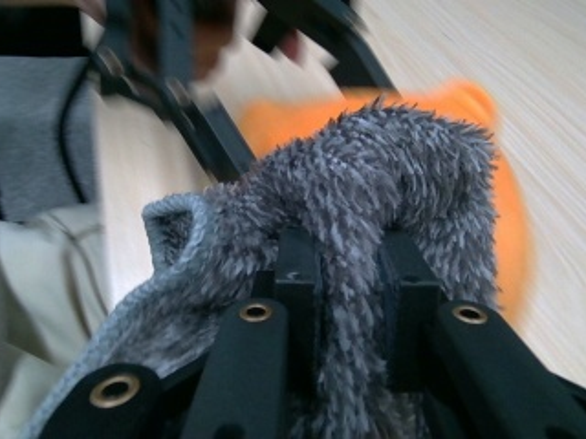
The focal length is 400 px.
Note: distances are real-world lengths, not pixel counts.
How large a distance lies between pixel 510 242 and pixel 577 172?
0.10 metres

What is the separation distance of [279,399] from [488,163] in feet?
0.30

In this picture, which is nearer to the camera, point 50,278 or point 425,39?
point 50,278

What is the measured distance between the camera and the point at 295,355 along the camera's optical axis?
7.6 centimetres

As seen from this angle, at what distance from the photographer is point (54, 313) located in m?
0.29

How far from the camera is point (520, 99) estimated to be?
34.6cm

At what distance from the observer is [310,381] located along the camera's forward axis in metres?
0.08

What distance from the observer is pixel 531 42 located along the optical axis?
0.41 metres

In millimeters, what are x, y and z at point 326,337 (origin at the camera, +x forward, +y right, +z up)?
(81, 7, -24)

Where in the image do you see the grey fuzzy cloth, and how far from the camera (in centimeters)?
[389, 183], 9.1 centimeters

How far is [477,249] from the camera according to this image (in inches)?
3.89

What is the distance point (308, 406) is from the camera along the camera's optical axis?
0.255 feet

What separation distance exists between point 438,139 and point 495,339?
5.5 cm

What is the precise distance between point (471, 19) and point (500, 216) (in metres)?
0.30

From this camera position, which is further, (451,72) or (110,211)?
(451,72)

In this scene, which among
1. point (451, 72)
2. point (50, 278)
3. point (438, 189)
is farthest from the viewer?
point (451, 72)

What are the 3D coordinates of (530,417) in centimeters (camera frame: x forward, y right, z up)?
(4.7, 2.8, -2.4)

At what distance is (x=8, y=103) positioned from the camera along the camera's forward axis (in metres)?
1.36
